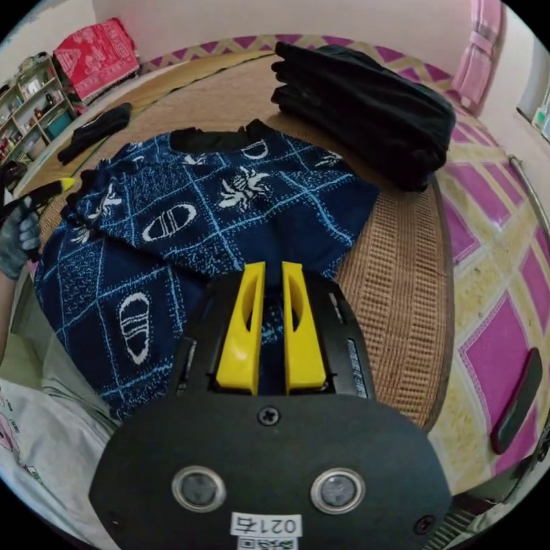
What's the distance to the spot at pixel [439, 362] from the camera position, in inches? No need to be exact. 7 inches
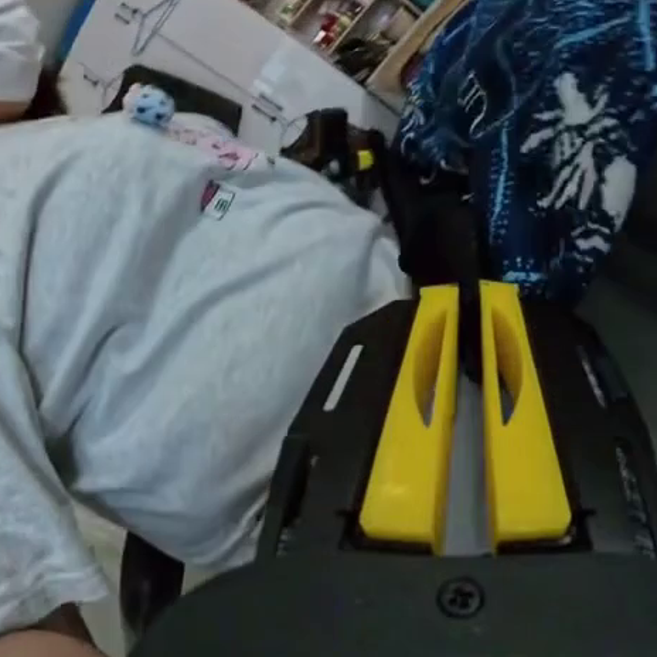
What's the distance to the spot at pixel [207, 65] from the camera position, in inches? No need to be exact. 92 inches
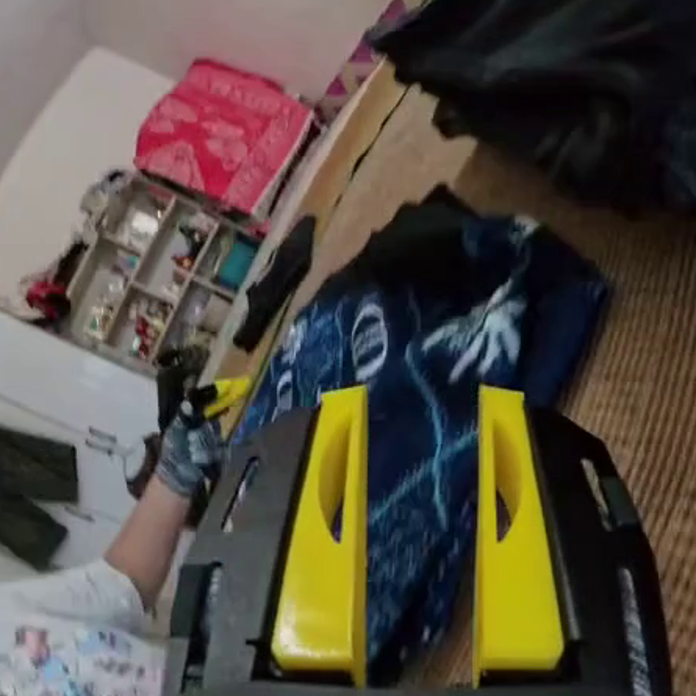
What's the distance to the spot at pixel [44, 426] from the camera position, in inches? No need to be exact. 94 inches
